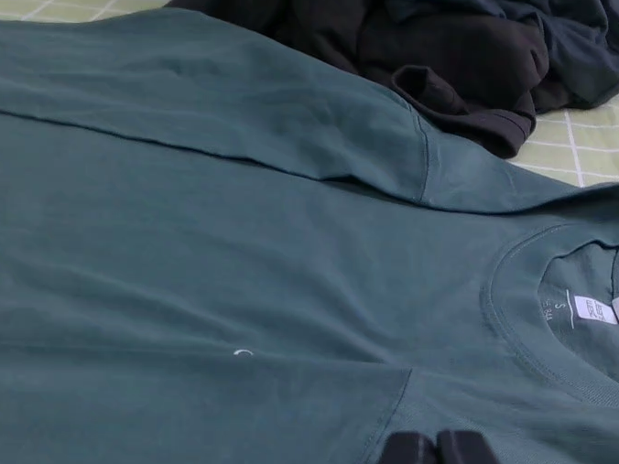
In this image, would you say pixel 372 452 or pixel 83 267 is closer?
pixel 372 452

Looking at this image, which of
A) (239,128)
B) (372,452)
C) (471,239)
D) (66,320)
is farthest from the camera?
(239,128)

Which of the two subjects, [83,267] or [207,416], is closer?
[207,416]

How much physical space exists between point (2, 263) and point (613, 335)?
0.979 ft

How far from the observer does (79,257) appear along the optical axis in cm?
42.6

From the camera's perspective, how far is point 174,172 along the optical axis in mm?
499

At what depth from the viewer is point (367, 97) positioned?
0.54m

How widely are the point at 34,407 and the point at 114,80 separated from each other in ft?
0.96

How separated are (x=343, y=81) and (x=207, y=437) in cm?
28.9

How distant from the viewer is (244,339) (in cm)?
38.0

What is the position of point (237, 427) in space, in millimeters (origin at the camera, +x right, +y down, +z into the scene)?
(-29, 78, 333)

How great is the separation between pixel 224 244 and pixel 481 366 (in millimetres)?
150

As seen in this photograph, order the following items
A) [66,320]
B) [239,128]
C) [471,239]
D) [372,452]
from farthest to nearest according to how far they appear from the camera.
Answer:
[239,128] > [471,239] > [66,320] > [372,452]

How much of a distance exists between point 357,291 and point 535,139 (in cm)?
25.5

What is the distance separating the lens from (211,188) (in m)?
0.49

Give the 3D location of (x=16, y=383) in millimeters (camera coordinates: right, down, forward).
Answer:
(-118, 62, 352)

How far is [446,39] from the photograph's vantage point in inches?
23.54

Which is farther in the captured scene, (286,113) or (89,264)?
(286,113)

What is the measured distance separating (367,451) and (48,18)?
1.683 feet

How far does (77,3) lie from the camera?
0.74 meters

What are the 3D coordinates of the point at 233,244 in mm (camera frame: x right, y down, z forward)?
(-39, 7, 442)

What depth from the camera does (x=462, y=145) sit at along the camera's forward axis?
54.4 cm

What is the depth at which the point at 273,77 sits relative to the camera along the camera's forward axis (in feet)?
1.85
